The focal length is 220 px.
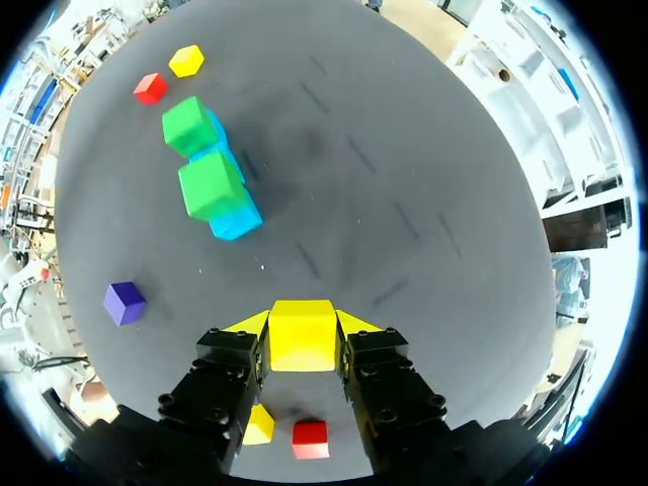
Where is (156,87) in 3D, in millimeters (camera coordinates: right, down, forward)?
(-186, -179, 157)

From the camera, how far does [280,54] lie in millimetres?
179

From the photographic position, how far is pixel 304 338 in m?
0.087

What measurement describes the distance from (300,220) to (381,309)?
9.4cm

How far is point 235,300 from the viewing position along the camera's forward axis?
15.6 cm

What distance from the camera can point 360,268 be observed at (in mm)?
157

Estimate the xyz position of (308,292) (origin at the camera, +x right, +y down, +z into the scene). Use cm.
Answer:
(-0.2, 4.1, 15.6)

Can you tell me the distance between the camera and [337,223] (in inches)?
6.33

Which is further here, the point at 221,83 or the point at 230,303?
the point at 221,83

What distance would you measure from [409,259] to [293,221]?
0.317ft

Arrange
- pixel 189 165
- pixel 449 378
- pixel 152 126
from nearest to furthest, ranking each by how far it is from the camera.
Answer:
pixel 189 165, pixel 449 378, pixel 152 126

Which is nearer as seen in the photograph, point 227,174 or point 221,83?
point 227,174

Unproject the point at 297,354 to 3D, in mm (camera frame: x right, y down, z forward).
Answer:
(-6, 54, 87)

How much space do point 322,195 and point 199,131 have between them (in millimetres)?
103

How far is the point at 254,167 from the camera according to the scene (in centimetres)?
16.6

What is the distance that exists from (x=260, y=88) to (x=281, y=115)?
47 mm

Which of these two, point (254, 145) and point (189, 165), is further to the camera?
point (254, 145)

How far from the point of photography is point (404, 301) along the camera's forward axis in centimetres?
15.4

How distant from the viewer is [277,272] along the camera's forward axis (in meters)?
0.158

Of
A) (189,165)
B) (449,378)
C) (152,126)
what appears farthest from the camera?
(152,126)

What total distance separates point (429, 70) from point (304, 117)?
186 mm

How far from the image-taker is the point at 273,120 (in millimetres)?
170

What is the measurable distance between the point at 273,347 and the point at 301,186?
11.8 centimetres
